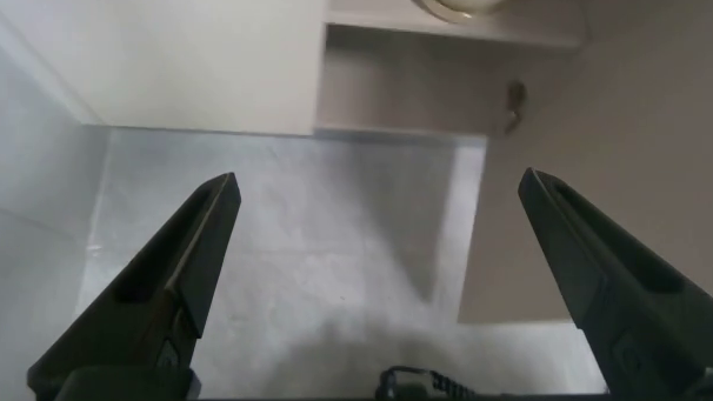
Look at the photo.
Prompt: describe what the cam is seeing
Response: A wrist or gripper camera looks down past two dark gripper fingers at a pale cabinet with an open door above a grey tiled floor.

Prompt: Between the surface at <35, 159> and the floor @ <378, 178>, how far is it in inches? No need to be exact. Tell me briefly.
Response: approx 25 inches

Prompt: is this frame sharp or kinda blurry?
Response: It's somewhat blurry, with soft edges on the background.

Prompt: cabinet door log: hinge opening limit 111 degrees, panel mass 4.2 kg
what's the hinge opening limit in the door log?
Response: The hinge opening limit is 111 degrees.

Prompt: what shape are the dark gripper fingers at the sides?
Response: They are angular and wedge-like, tapering toward their tips.

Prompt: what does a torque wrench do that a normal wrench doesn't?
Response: It lets you tighten a fastener to a specific torque.

Prompt: Looking at this photo, what's the depth of the floor @ <378, 178> in inches? No need to be exact. Answer in a sentence.
Response: Its depth is about 35 inches.

